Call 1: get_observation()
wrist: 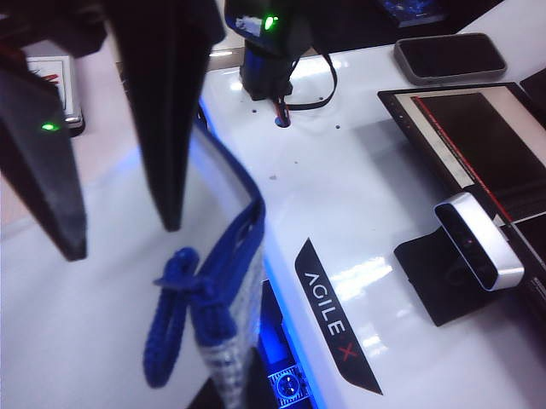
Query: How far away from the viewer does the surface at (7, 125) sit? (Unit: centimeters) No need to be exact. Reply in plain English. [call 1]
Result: Approximately 12 centimetres.
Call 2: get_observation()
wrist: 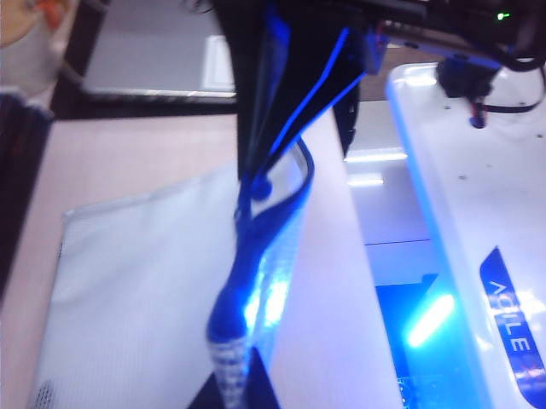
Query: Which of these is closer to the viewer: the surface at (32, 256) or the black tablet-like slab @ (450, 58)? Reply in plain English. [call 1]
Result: That would be the surface at (32, 256).
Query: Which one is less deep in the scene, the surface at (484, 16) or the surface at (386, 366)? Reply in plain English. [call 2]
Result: Closer: the surface at (484, 16)
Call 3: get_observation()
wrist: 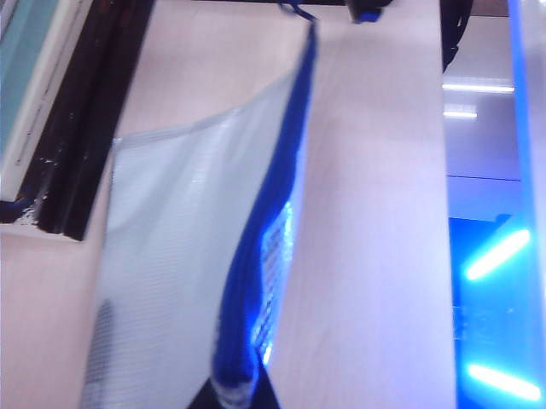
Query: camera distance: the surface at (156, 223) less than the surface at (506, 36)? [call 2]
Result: No
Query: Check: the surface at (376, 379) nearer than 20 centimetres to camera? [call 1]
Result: No
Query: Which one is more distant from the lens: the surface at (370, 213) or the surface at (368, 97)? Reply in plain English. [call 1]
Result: That's the surface at (368, 97).
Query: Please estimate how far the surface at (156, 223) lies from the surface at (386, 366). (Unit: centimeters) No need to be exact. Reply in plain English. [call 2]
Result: That's roughly 24 centimetres.
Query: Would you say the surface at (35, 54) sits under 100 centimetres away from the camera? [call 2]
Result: Yes
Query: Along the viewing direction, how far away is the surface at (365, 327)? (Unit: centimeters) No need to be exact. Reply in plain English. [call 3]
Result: Estimated at 31 centimetres.
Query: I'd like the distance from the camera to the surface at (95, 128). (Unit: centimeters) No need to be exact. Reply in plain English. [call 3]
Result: Around 36 centimetres.
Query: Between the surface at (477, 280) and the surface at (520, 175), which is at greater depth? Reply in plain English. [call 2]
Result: It's the surface at (520, 175).
